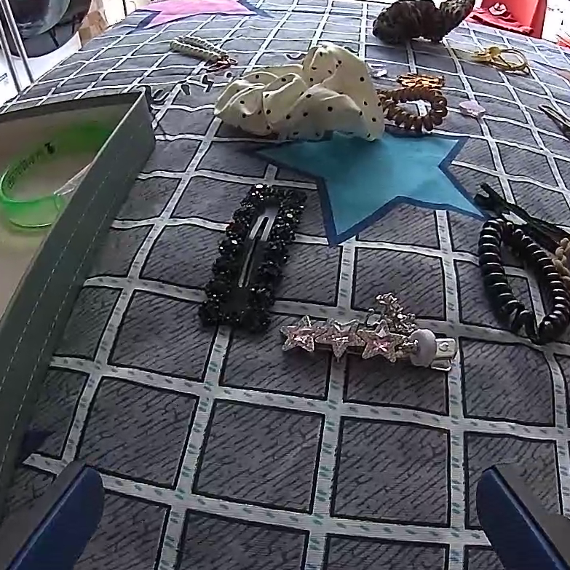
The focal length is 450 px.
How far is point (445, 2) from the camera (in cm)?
32.4
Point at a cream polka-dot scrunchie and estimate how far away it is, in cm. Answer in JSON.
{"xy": [326, 93], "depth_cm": 19.9}
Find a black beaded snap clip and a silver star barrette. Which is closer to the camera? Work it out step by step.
Black beaded snap clip: at (261, 231), depth ≈ 18.8 cm
Silver star barrette: at (386, 333), depth ≈ 15.7 cm
Depths: 15.7 < 18.8
Closer: silver star barrette
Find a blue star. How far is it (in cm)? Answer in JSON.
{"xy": [362, 179], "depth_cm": 21.8}
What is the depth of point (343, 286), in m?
0.175
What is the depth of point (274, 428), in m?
0.145
